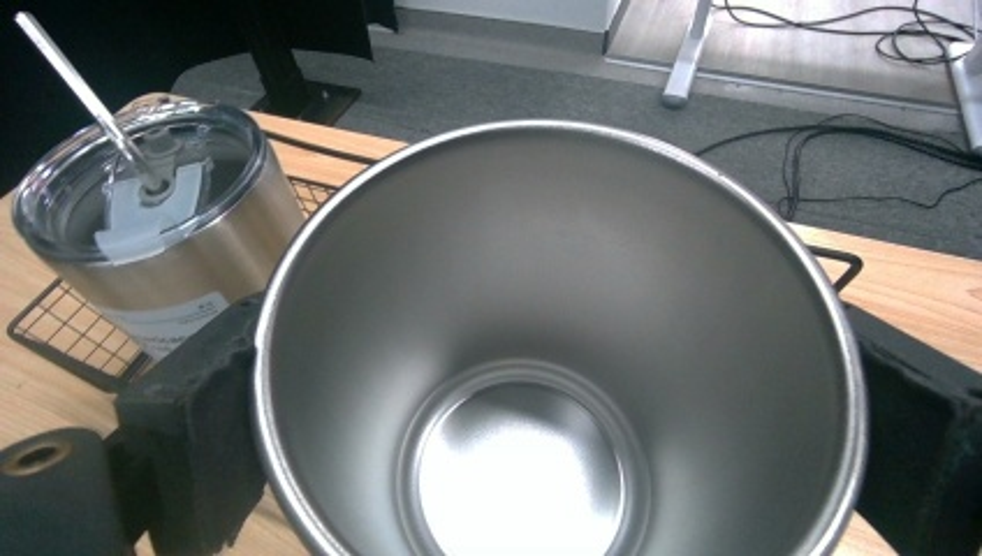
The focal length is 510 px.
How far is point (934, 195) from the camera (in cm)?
121.8
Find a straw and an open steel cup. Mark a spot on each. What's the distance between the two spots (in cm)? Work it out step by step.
Straw: at (82, 86), depth ≈ 17.4 cm
Open steel cup: at (557, 348), depth ≈ 11.1 cm
Gap across the image ≈ 17.7 cm
Depth gap = 17.4 - 11.1 = 6.3 cm
Straight-line distance = √(gap across the image² + depth gap²) = √(17.7² + 6.3²) = 18.8 cm
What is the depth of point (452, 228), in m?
0.093
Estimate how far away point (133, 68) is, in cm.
108.9
